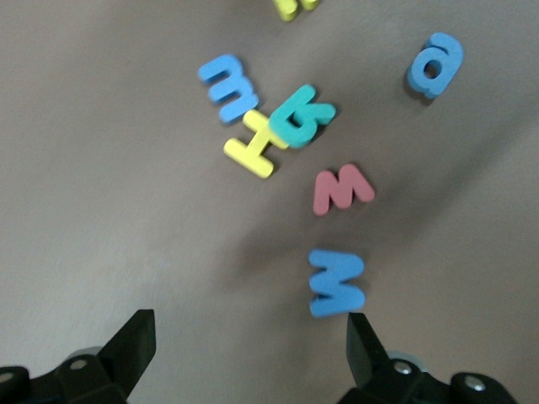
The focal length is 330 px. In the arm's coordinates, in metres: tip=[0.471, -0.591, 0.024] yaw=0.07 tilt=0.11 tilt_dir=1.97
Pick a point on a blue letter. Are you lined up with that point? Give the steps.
Blue letter: at (336, 284)
Going straight down, the gripper lands at: (257, 308)
Gap right in the picture ≈ 0.047 m
Gap up in the picture ≈ 0.016 m
Picture right, in the arm's axes = (cos(yaw), sin(yaw)) = (cos(0.07), sin(0.07)) = (0.998, 0.070)
Picture up, in the arm's axes = (-sin(yaw), cos(yaw)) = (-0.070, 0.998)
Move = gap right × picture right + gap up × picture up = 0.047 × (0.998, 0.070) + 0.016 × (-0.070, 0.998) = (0.046, 0.019) m
Goal = tip + move = (0.471, -0.591) + (0.046, 0.019) = (0.517, -0.572) m
Length of the move = √(0.046² + 0.019²) = 0.050 m
Lined up (within 0.02 m)? 0.050 ≥ 0.02, so no
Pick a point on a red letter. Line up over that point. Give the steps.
Red letter: at (343, 189)
Going straight down, the gripper lands at: (257, 308)
Gap right in the picture ≈ 0.052 m
Gap up in the picture ≈ 0.071 m
Picture right, in the arm's axes = (cos(yaw), sin(yaw)) = (cos(0.07), sin(0.07)) = (0.998, 0.070)
Picture up, in the arm's axes = (-sin(yaw), cos(yaw)) = (-0.070, 0.998)
Move = gap right × picture right + gap up × picture up = 0.052 × (0.998, 0.070) + 0.071 × (-0.070, 0.998) = (0.047, 0.074) m
Goal = tip + move = (0.471, -0.591) + (0.047, 0.074) = (0.518, -0.517) m
Length of the move = √(0.047² + 0.074²) = 0.088 m
Already lined up (within 0.02 m)? 0.088 ≥ 0.02, so no
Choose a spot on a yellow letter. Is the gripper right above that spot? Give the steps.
Yellow letter: at (253, 143)
Going straight down, the gripper lands at: (257, 308)
Gap right in the picture ≈ 0.001 m
Gap up in the picture ≈ 0.098 m
Picture right, in the arm's axes = (cos(yaw), sin(yaw)) = (cos(0.07), sin(0.07)) = (0.998, 0.070)
Picture up, in the arm's axes = (-sin(yaw), cos(yaw)) = (-0.070, 0.998)
Move = gap right × picture right + gap up × picture up = 0.001 × (0.998, 0.070) + 0.098 × (-0.070, 0.998) = (-0.006, 0.098) m
Goal = tip + move = (0.471, -0.591) + (-0.006, 0.098) = (0.465, -0.493) m
Length of the move = √((-0.006)² + 0.098²) = 0.098 m
Lined up (within 0.02 m)? 0.098 ≥ 0.02, so no
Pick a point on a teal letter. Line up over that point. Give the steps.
Teal letter: at (296, 116)
Going straight down, the gripper lands at: (257, 308)
Gap right in the picture ≈ 0.026 m
Gap up in the picture ≈ 0.112 m
Picture right, in the arm's axes = (cos(yaw), sin(yaw)) = (cos(0.07), sin(0.07)) = (0.998, 0.070)
Picture up, in the arm's axes = (-sin(yaw), cos(yaw)) = (-0.070, 0.998)
Move = gap right × picture right + gap up × picture up = 0.026 × (0.998, 0.070) + 0.112 × (-0.070, 0.998) = (0.018, 0.114) m
Goal = tip + move = (0.471, -0.591) + (0.018, 0.114) = (0.489, -0.477) m
Length of the move = √(0.018² + 0.114²) = 0.115 m
Already lined up (within 0.02 m)? 0.115 ≥ 0.02, so no
